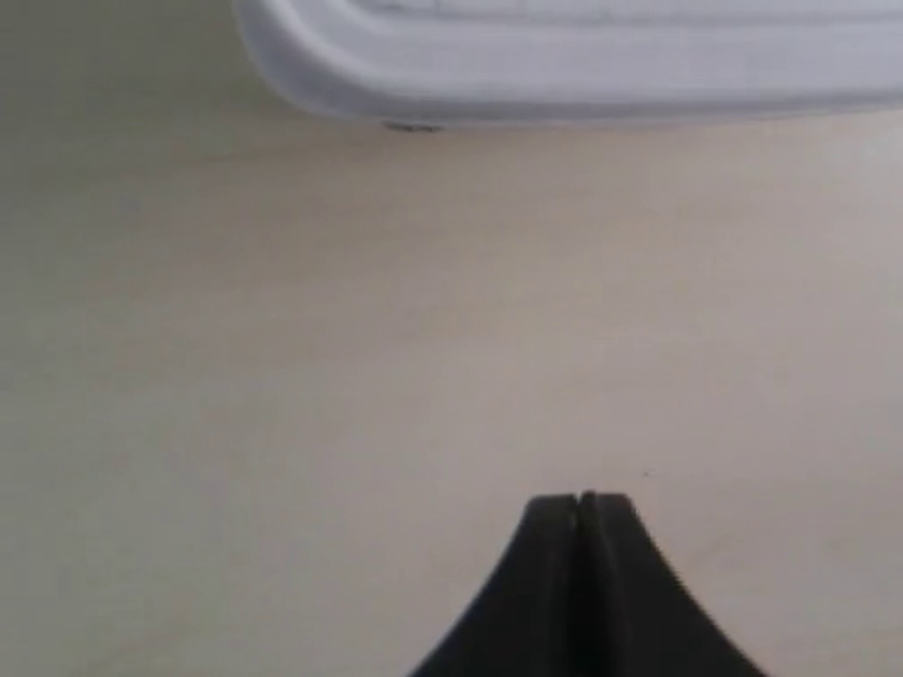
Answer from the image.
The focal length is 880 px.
Does the ray from the fingers go within 1 inch of the white container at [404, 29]? Answer: No.
Approach-axis distance from fingertips to the white container, please. Measure in inches. Answer: 2.0 inches.
